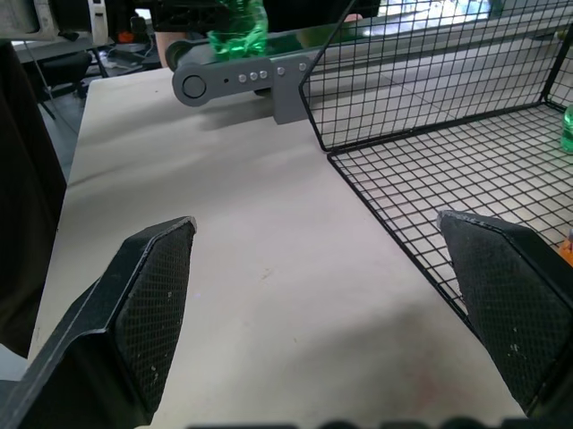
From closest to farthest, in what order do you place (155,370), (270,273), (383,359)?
(155,370), (383,359), (270,273)

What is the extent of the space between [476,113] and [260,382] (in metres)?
0.345

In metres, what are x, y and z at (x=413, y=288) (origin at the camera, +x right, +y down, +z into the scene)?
(0.077, 0.044, 0.205)

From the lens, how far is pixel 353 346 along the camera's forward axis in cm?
17.8

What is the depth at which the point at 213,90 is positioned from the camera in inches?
13.57

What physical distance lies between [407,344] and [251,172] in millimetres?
195

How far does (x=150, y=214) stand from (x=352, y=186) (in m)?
0.163

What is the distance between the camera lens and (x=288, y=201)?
0.915 ft

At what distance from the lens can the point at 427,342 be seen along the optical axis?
0.580 feet

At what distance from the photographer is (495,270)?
0.076 m

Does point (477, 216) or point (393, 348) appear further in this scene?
point (393, 348)

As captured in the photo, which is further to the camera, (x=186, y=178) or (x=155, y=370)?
(x=186, y=178)

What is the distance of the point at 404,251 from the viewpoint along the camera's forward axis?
228mm

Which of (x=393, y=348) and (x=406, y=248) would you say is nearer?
(x=393, y=348)

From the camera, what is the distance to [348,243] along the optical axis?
238 mm

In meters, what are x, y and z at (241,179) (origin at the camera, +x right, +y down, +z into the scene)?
(-0.036, -0.030, 0.309)

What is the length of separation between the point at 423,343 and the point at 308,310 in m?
0.062

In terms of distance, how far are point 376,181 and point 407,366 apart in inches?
6.31

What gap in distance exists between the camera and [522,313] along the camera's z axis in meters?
0.068

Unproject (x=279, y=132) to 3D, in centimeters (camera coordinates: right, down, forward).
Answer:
(-0.2, -8.5, 37.2)

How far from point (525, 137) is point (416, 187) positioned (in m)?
0.135

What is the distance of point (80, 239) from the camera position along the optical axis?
267 mm

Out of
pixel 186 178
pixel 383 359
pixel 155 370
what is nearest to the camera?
pixel 155 370
